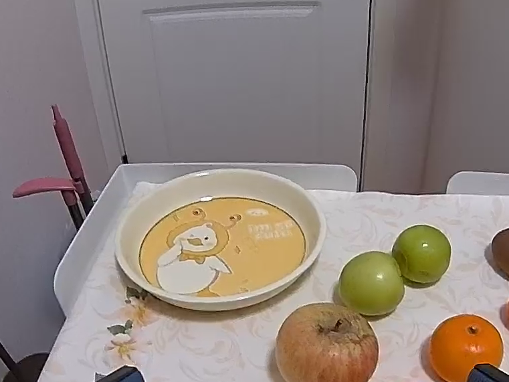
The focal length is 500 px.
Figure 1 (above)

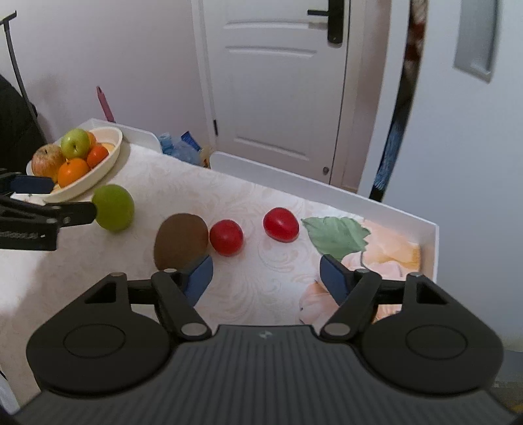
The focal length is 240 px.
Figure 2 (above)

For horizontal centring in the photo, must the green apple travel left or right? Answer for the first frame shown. Left.
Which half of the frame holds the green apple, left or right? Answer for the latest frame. Left.
